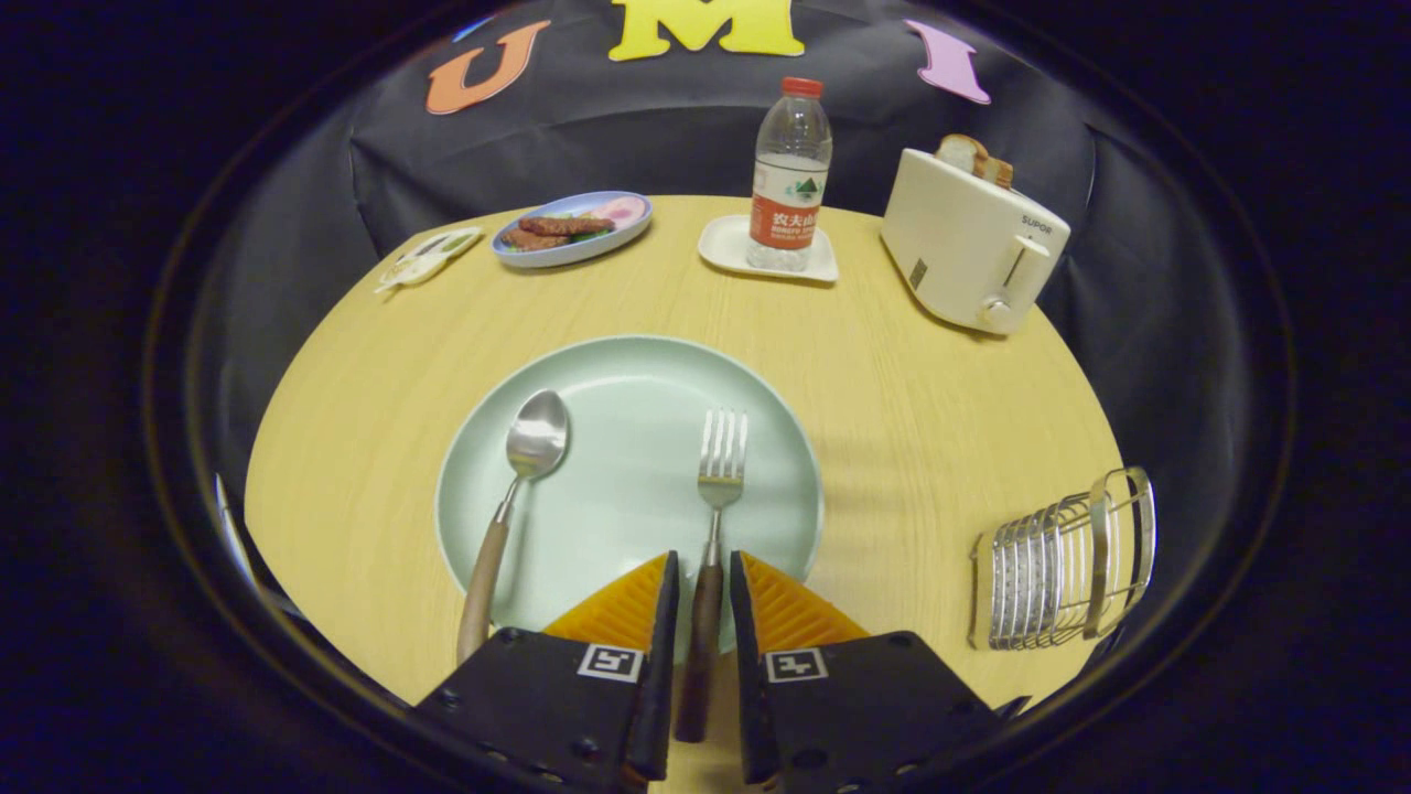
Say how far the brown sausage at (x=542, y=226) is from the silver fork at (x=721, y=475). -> 14.9 in
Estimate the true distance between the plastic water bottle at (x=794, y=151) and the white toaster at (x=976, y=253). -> 6.8 in
